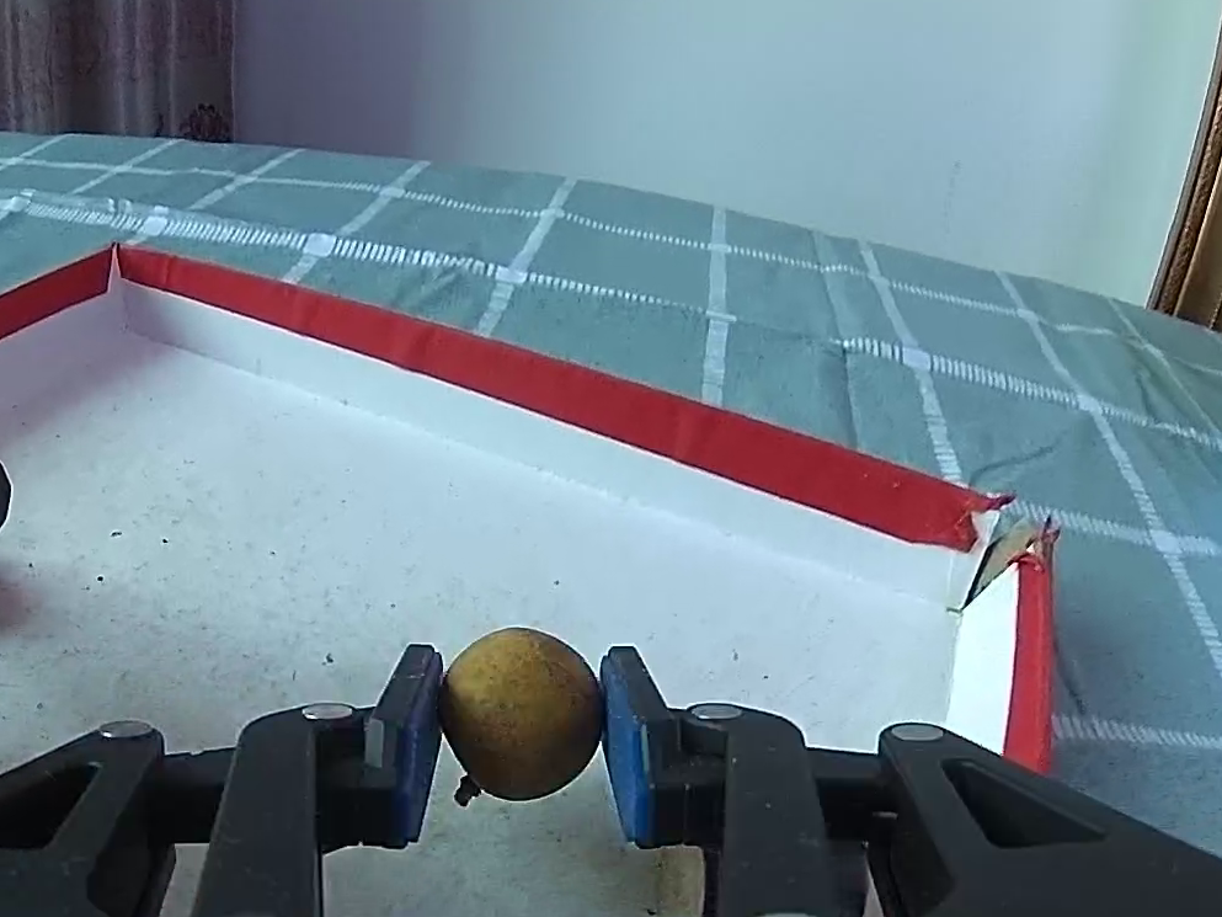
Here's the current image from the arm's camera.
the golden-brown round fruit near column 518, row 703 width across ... 0.023 metres
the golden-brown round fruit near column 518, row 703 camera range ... 0.126 metres
